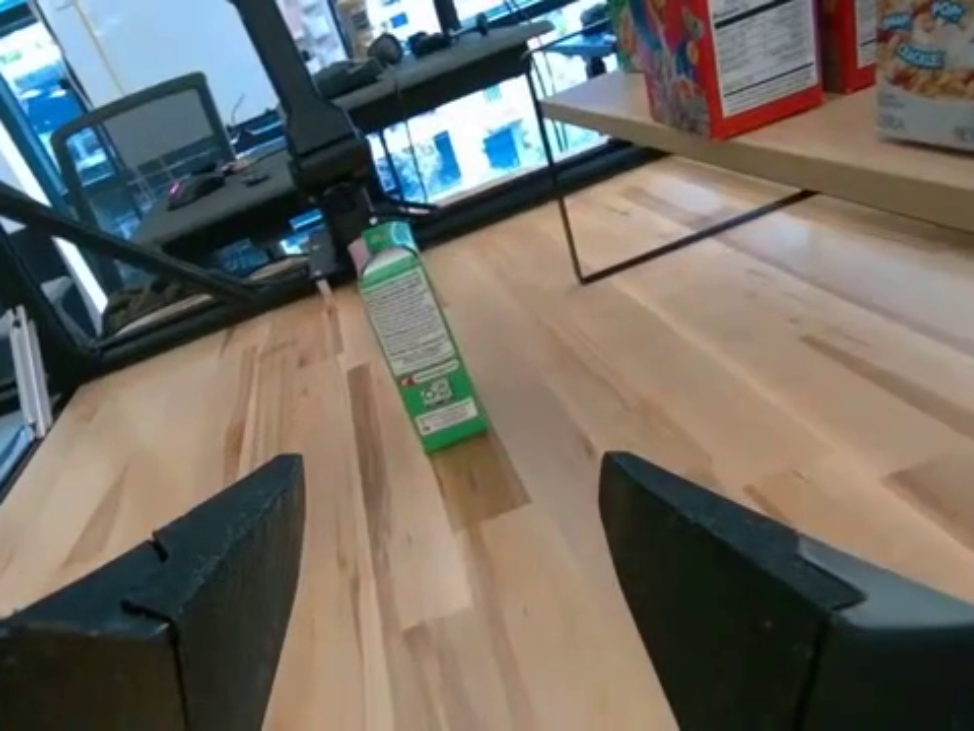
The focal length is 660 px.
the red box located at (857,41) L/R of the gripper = right
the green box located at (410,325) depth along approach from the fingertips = 25 cm
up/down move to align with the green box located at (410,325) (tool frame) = down 5 cm
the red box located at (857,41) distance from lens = 25 cm
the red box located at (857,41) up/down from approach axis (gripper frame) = up 8 cm
